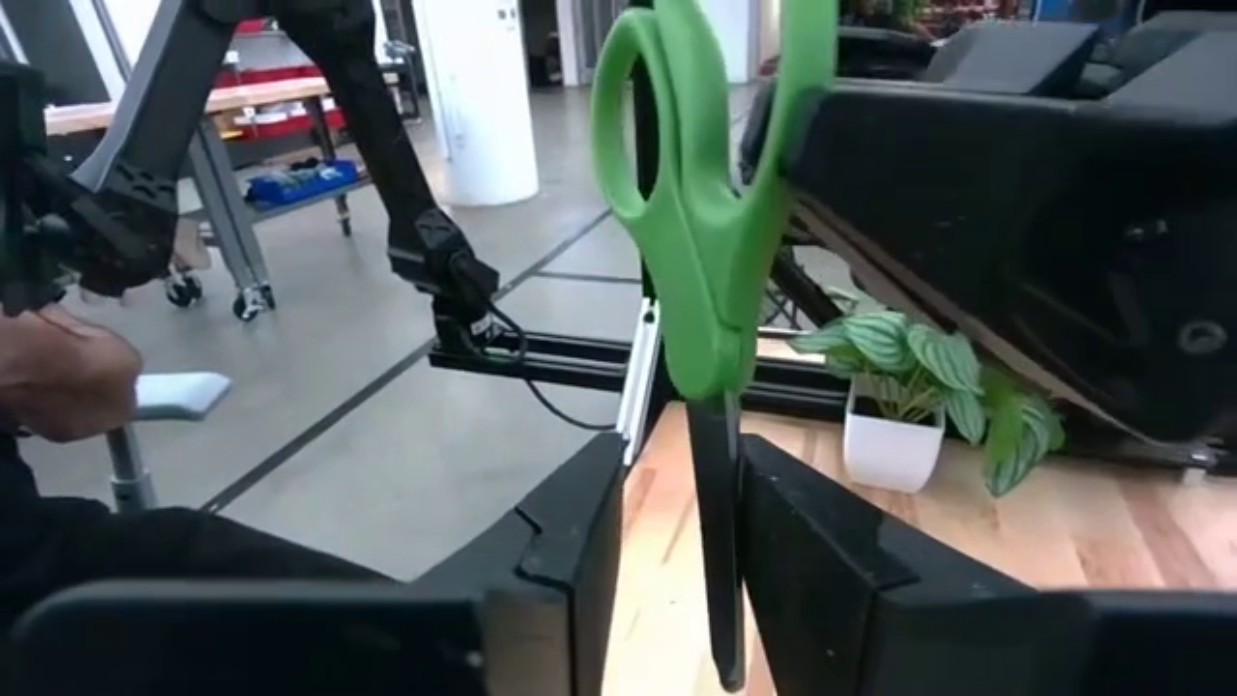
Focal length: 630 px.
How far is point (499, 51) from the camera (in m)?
4.184
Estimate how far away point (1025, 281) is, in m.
0.087
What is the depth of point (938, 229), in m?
0.082
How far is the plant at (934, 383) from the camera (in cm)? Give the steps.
Actual size: about 16.2 cm
Edges: (845, 317), (1038, 461)
Size in the image = sqrt((1038 - 845)^2 + (461 - 317)^2) = 241 px
Distance from the camera = focal length * actual size / size in the image = 630 * 16.2 / 241 = 42.3 cm
